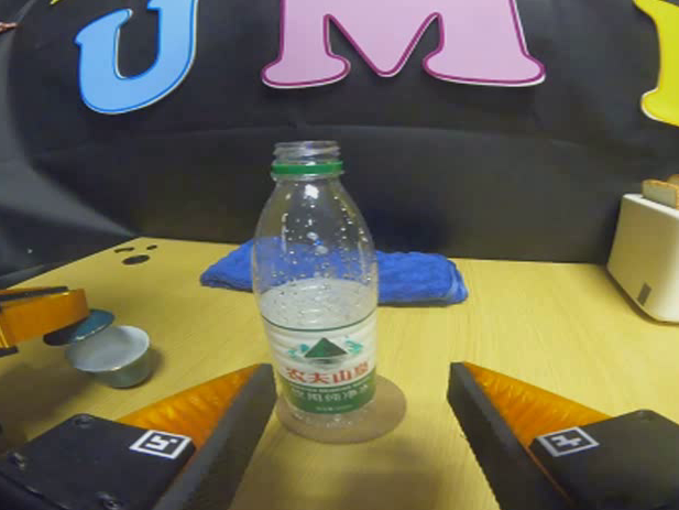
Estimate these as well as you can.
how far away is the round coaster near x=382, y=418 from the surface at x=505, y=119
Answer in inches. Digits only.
18.3
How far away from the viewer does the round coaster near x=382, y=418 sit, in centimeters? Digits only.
24.6
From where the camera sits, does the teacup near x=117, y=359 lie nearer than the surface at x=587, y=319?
yes
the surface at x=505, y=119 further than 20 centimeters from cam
yes
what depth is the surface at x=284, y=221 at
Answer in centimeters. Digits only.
17.1
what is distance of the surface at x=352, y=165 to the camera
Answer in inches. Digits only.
21.5
